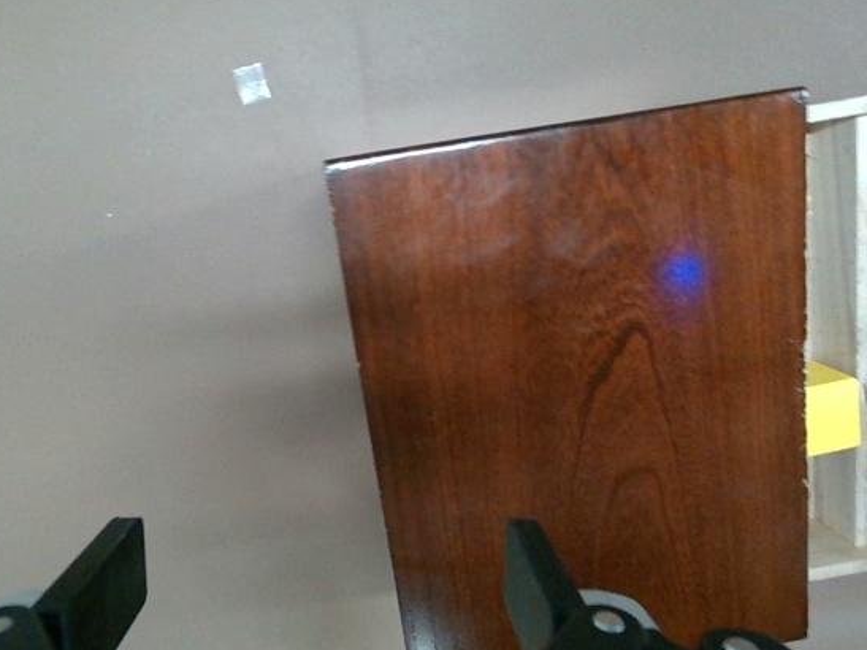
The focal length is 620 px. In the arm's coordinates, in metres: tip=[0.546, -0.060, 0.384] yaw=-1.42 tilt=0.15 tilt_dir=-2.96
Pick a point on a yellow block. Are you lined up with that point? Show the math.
Yellow block: pixel (832, 390)
Where the gripper would land: (350, 270)
Gap right in the picture ≈ 0.316 m
Gap up in the picture ≈ -0.058 m
Picture right, in the arm's axes = (cos(yaw), sin(yaw)) = (cos(-1.42), sin(-1.42)) = (0.150, -0.989)
Picture up, in the arm's axes = (-sin(yaw), cos(yaw)) = (0.989, 0.150)
Move = gap right · picture right + gap up · picture up = 0.316 · (0.150, -0.989) + (-0.058) · (0.989, 0.150) = (-0.010, -0.321) m
New position = tip + move = (0.546, -0.060) + (-0.010, -0.321) = (0.536, -0.381) m
Length of the move = √((-0.010)² + (-0.321)²) = 0.321 m
Lined up (within 0.02 m)? 0.321 ≥ 0.02, so no
